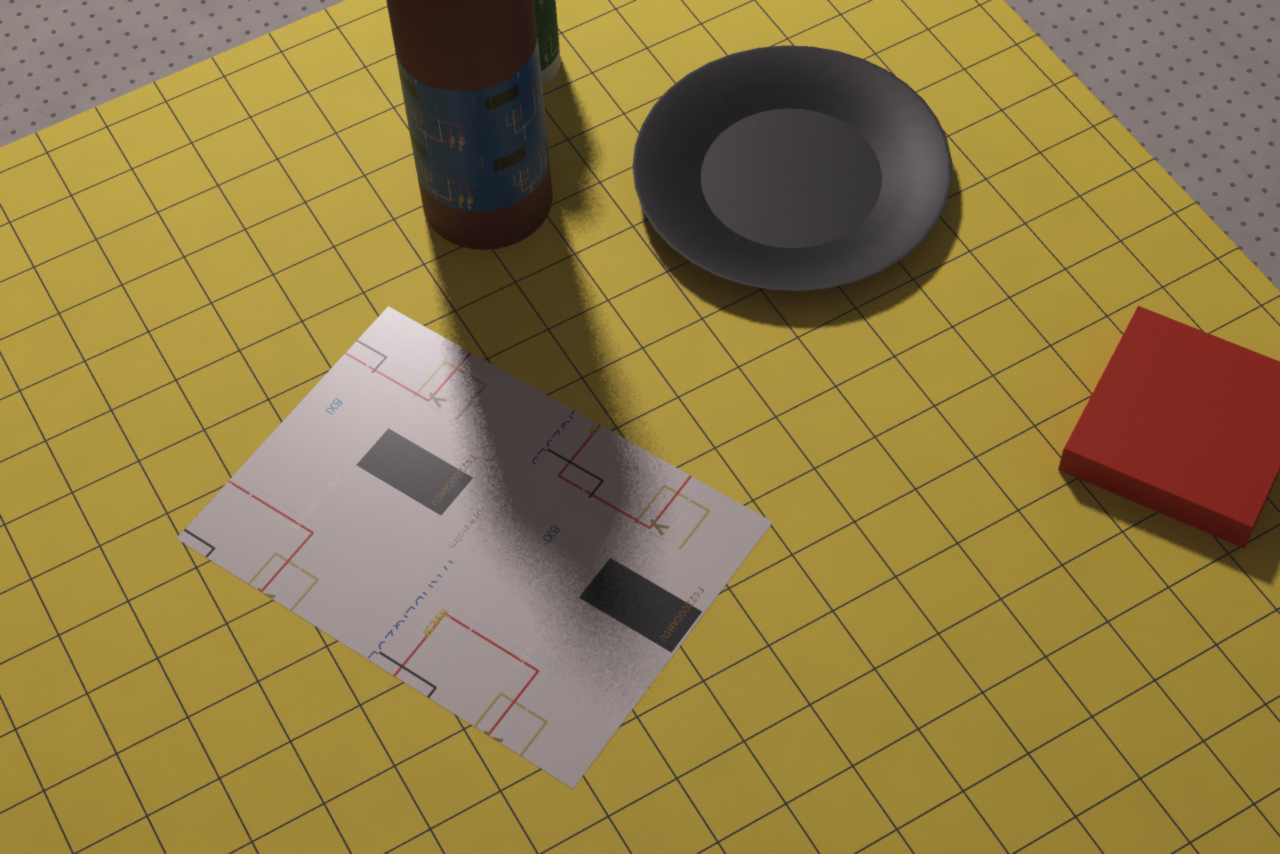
Straight-line distance, the plate near 792,168 to the box near 1183,427? Round it.
=> 0.3 m.
Does the plate near 792,168 appear closer to the camera than the spot at 504,833 in this picture?
=> No.
From where this photo was taken, how far away is the box near 1183,427? Round it.
=> 1.3 m.
What is the distance between the camera and the spot at 454,641? Round it.
=> 1.3 m.
I'm checking: the spot at 1135,422 further than 2.6 m from the camera?
=> No.
What's the 3D distance the spot at 213,416 to the spot at 207,707? Round it.
=> 0.2 m.
Is distance camera to the spot at 213,416 smaller than 0.8 m?
=> No.
From the camera, how far is the spot at 996,530? Round it.
=> 1.3 m.
